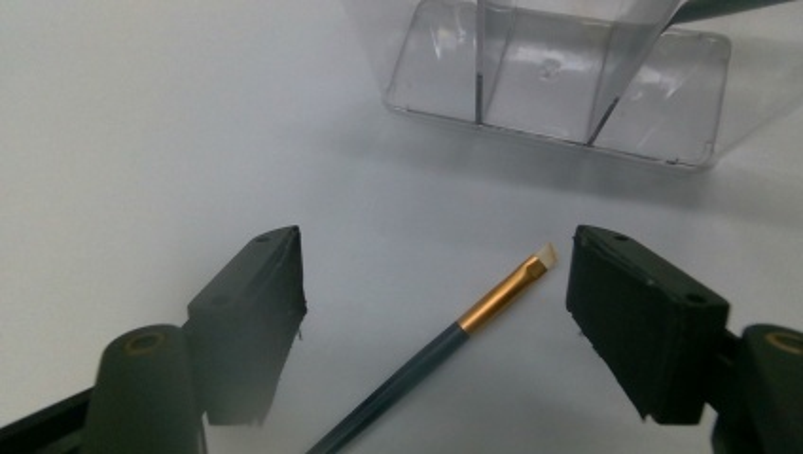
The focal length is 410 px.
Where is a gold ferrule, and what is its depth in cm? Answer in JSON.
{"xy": [531, 269], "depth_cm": 13.9}
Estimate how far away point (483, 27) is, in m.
0.16
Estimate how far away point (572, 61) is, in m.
0.16
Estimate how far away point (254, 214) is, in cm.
16.7
